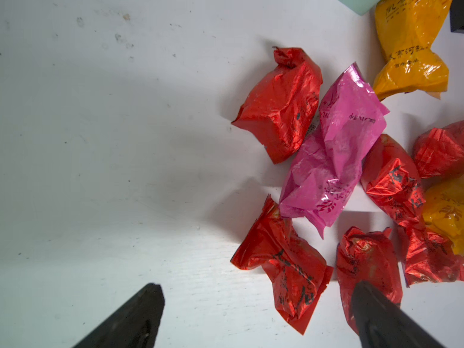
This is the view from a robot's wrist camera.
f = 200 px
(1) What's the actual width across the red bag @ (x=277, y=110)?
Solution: Something like 5.3 cm.
